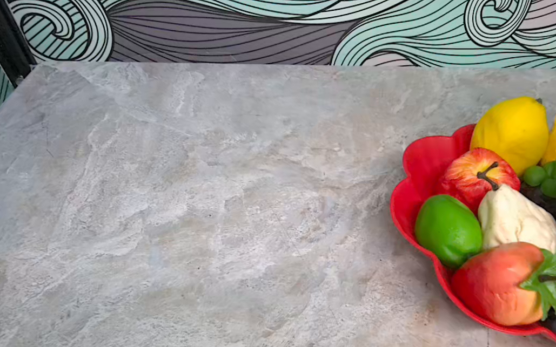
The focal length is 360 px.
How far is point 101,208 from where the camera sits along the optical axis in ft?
1.28

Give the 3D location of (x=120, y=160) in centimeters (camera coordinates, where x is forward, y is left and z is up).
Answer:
(44.3, 16.0, 1.0)

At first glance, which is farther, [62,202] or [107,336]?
[62,202]

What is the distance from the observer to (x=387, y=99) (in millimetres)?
523

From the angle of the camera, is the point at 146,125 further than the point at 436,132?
Yes

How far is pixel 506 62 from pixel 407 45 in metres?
0.20

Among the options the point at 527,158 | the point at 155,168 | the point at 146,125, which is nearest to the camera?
the point at 527,158

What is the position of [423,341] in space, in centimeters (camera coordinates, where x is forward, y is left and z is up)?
(25.3, -11.1, -12.1)

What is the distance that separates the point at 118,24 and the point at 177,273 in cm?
42.7

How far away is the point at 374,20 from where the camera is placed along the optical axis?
1.949 ft

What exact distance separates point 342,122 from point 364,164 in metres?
0.09

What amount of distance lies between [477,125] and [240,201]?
0.26 meters

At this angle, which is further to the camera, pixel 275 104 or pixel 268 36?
pixel 268 36

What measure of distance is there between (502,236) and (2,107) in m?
0.57

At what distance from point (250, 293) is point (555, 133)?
1.059 ft

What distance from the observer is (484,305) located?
8.11 inches

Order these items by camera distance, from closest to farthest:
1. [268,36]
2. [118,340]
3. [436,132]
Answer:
[118,340], [436,132], [268,36]

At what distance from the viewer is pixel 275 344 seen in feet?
0.88

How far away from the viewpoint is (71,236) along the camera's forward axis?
1.198ft

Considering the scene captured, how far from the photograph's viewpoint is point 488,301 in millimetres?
203

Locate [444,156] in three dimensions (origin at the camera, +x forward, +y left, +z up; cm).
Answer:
(35.9, -17.6, 1.8)

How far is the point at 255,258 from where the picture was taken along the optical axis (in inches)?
12.96

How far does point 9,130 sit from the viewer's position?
1.617ft
